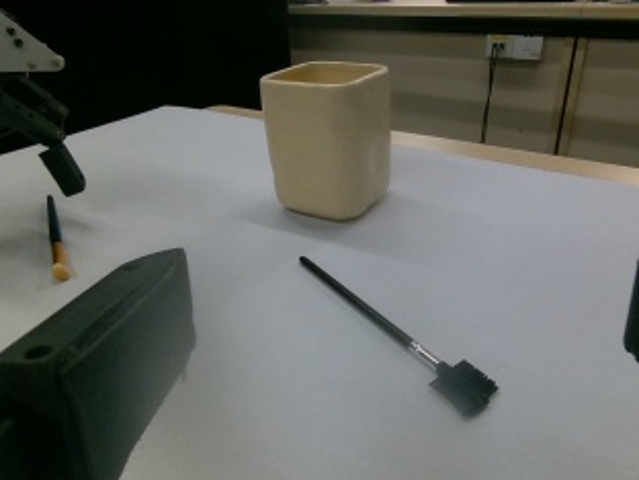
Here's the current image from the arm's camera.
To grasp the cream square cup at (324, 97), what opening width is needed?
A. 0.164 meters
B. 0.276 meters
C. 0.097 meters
C
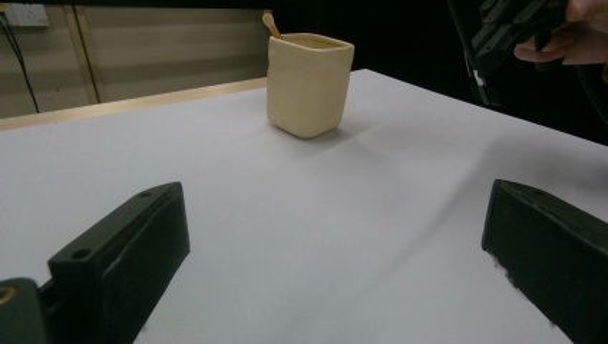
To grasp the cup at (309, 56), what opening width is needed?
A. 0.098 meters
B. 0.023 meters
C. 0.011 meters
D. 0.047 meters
A
